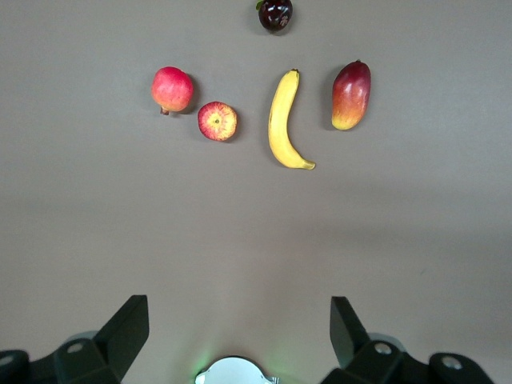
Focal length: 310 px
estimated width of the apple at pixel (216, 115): 0.069m
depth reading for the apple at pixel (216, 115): 0.564m
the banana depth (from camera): 0.599m
